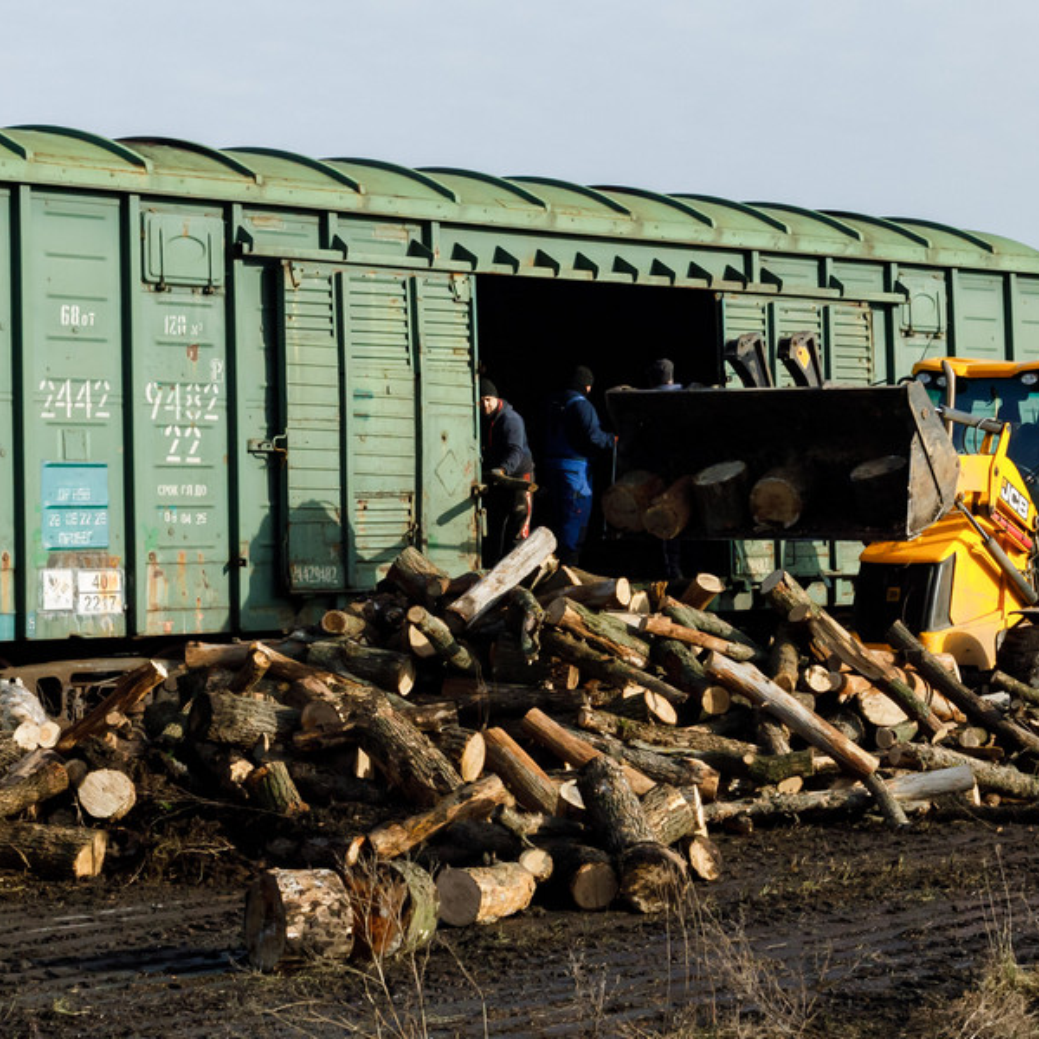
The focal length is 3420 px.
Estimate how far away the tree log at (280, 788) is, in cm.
1539.8
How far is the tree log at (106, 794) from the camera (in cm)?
1524.2
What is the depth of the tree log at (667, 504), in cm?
2095.3
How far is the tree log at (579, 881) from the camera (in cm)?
1316.4
